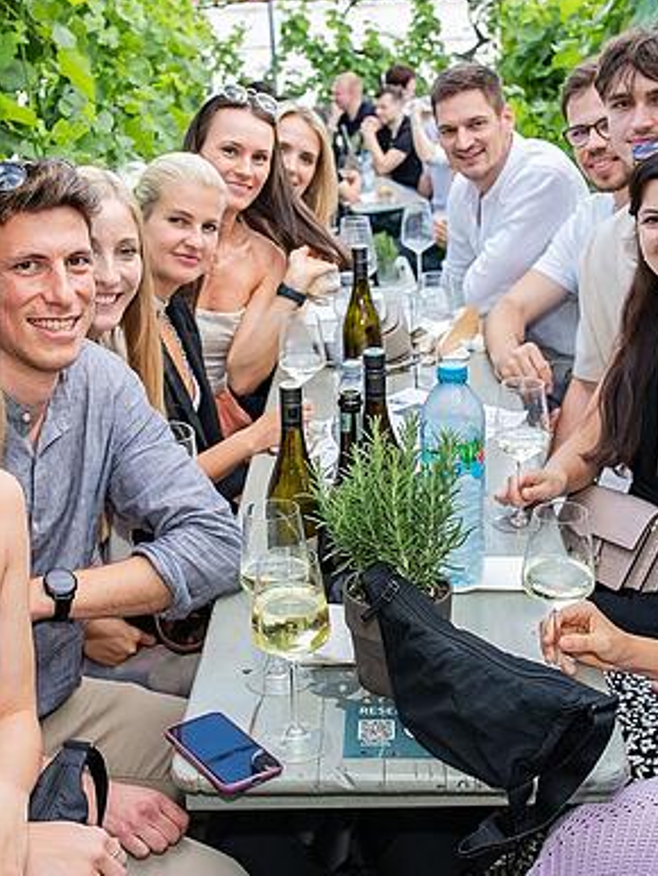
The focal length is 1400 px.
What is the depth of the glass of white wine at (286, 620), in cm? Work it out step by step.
Edge pixels: (291, 514), (291, 763)
True span ~ 32.7 cm
Span in pixels = 763 - 514 = 249 px
Distance from the camera = focal length * true span / span in pixels = 1400 * 32.7 / 249 = 183.9 cm
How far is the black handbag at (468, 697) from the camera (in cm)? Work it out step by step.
Edge pixels: (379, 562), (508, 852)
True span ~ 36.6 cm
Span in pixels = sqrt((508 - 379)**2 + (852 - 562)**2) = 317 px
Distance from the camera = focal length * true span / span in pixels = 1400 * 36.6 / 317 = 161.6 cm
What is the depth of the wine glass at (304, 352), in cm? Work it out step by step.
Edge pixels: (304, 310), (289, 380)
True span ~ 15.9 cm
Span in pixels = sqrt((304 - 289)**2 + (380 - 310)**2) = 72 px
Distance from the camera = focal length * true span / span in pixels = 1400 * 15.9 / 72 = 309.2 cm
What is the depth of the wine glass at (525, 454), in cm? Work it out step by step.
Edge pixels: (525, 379), (525, 527)
True span ~ 28.1 cm
Span in pixels = 527 - 379 = 148 px
Distance from the camera = focal length * true span / span in pixels = 1400 * 28.1 / 148 = 265.8 cm
